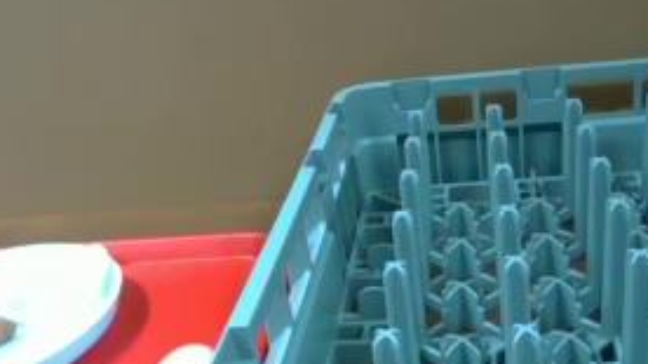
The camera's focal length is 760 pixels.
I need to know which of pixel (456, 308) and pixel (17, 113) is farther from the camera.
Pixel (17, 113).

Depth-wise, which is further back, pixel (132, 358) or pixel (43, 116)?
Pixel (43, 116).

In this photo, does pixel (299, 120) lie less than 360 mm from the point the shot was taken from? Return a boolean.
False

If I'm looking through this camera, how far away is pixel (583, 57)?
568 mm.

